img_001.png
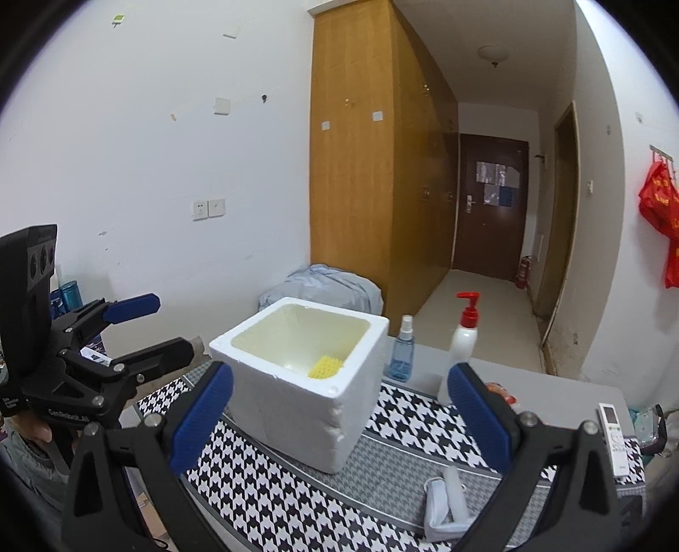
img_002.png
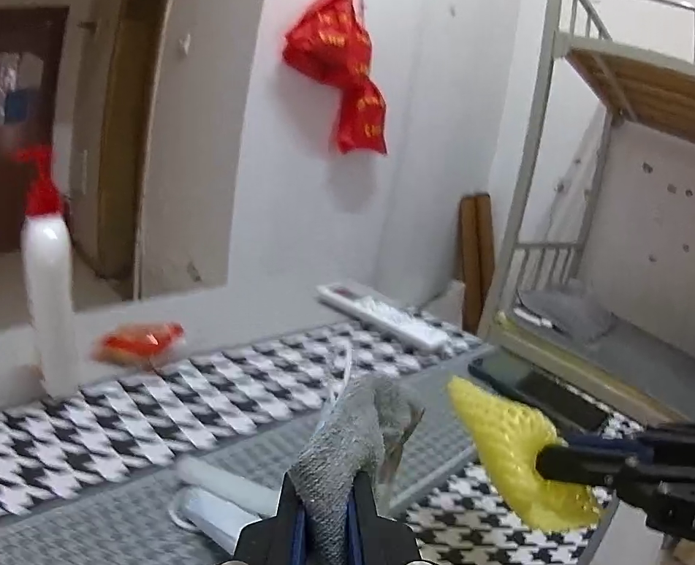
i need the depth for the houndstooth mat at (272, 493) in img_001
about 0.247 m
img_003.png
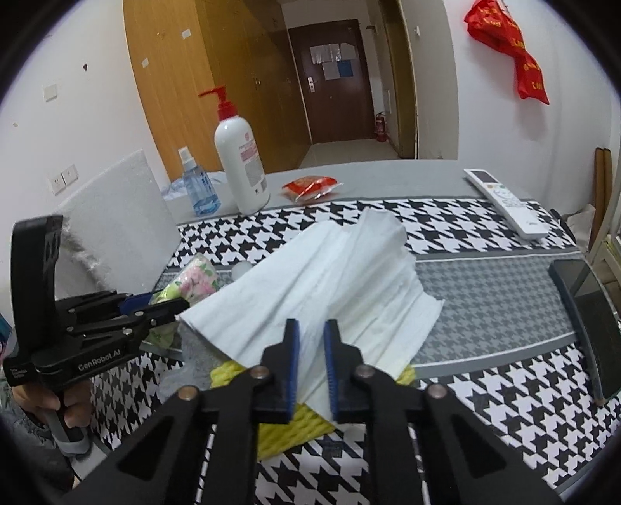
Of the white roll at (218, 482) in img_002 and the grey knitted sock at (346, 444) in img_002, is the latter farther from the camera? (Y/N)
N
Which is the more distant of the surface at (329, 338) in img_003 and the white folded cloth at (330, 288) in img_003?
the white folded cloth at (330, 288) in img_003
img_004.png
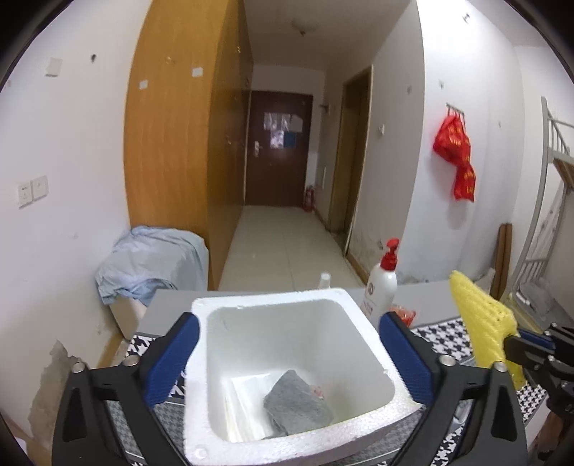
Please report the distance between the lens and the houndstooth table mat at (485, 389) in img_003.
about 0.111 m
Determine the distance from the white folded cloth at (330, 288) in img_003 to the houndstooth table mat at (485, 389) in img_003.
about 0.130 m
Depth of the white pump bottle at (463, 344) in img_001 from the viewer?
about 0.353 m
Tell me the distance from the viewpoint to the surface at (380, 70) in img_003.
about 2.372 m
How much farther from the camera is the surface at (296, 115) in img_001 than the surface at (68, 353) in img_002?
1.053 m
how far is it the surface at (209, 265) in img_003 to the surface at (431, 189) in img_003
about 0.314 m
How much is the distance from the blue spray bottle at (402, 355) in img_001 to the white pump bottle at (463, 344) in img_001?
about 0.127 m
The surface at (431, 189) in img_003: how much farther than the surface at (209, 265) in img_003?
about 0.113 m
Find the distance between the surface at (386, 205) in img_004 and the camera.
about 1.555 m
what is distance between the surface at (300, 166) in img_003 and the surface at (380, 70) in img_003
about 1.876 m
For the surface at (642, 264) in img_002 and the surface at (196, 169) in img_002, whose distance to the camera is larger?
the surface at (642, 264) in img_002
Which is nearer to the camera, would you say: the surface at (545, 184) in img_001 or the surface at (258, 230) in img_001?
the surface at (258, 230) in img_001
